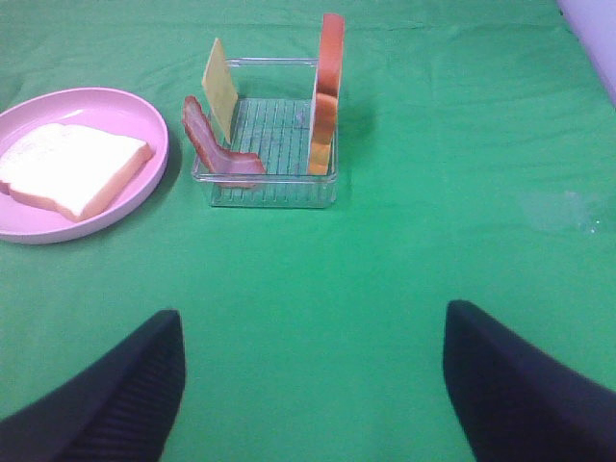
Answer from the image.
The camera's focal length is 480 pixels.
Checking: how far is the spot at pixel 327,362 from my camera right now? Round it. 37 cm
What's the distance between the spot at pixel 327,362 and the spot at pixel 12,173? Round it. 36 cm
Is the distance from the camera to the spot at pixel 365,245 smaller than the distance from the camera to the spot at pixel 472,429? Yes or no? No
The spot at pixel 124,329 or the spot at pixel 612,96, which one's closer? The spot at pixel 124,329
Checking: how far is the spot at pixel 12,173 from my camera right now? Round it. 47 cm
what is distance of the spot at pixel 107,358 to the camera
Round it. 9 cm
